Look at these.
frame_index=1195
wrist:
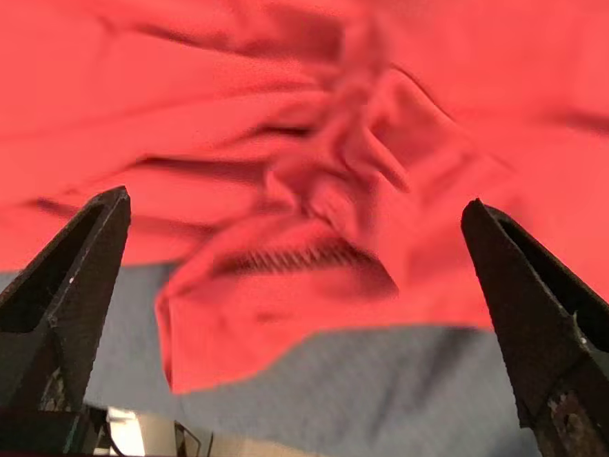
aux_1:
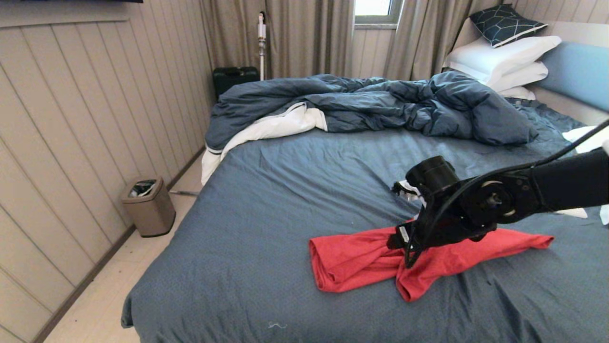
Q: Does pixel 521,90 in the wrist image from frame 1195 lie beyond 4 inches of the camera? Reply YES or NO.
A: YES
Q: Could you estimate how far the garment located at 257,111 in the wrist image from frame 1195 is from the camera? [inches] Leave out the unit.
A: 7.5
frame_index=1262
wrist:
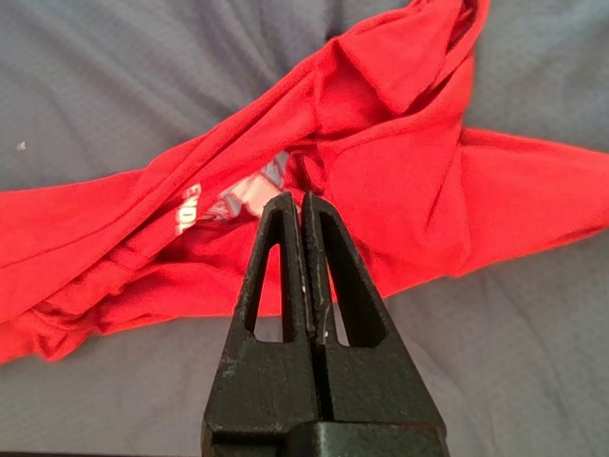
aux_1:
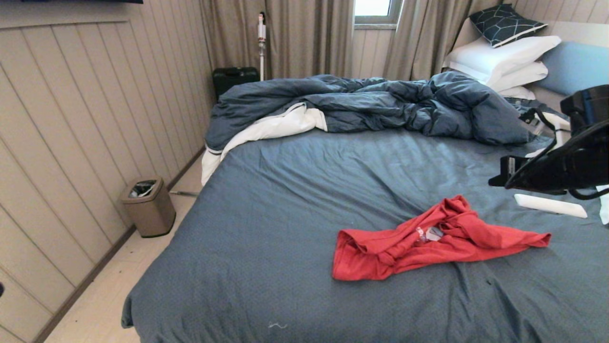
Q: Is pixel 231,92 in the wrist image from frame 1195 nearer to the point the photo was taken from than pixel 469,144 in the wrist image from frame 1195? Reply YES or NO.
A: YES
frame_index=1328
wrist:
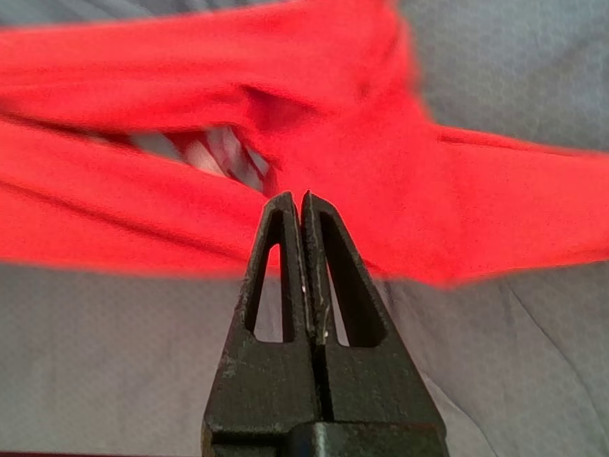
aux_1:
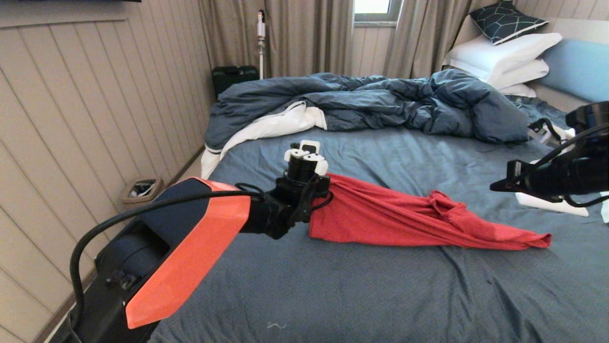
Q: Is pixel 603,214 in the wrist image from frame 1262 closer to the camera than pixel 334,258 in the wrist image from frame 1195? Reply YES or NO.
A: NO
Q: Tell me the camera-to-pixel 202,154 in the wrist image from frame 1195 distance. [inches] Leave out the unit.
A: 7.5
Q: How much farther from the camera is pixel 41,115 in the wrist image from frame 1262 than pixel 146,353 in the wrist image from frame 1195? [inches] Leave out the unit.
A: 5.4
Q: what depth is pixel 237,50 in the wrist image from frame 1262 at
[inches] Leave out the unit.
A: 13.4
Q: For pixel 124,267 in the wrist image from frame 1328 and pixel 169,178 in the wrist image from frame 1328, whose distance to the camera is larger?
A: pixel 124,267 in the wrist image from frame 1328
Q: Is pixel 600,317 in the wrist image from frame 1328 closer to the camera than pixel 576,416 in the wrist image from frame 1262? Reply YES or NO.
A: YES
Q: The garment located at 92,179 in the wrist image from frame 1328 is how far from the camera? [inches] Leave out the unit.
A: 11.1
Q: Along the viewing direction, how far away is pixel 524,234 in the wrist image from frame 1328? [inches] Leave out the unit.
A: 10.0
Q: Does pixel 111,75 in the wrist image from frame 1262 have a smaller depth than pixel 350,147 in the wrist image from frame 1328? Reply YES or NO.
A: NO
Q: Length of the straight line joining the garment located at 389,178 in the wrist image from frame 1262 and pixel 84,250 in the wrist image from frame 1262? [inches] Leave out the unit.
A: 8.2
